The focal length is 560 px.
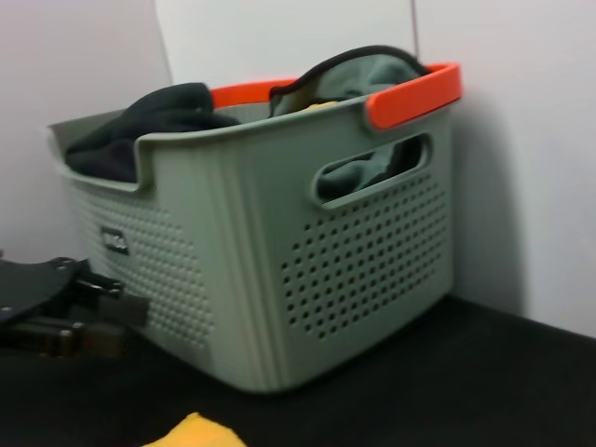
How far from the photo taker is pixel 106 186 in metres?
0.42

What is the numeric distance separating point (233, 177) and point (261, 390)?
157mm

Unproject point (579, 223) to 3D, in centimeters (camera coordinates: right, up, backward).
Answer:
(21.6, 0.1, -44.6)

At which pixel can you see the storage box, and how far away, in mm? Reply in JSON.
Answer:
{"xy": [278, 261], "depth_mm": 361}

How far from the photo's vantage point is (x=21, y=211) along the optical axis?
0.70m

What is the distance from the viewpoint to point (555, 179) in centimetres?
44.8

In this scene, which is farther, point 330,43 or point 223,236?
point 330,43

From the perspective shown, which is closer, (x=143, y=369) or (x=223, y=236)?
(x=223, y=236)

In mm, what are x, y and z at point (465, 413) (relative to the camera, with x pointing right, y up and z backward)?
(102, -119, -359)

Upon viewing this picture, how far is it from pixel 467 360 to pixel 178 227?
0.23 m

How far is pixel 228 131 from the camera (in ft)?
1.04

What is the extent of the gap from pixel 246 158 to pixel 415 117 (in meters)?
0.13

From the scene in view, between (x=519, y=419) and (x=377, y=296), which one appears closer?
(x=519, y=419)

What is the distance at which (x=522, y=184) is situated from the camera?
18.42 inches

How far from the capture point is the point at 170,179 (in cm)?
35.8

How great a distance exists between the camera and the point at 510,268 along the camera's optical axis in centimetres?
50.2

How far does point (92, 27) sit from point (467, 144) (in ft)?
1.61

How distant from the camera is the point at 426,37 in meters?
0.49
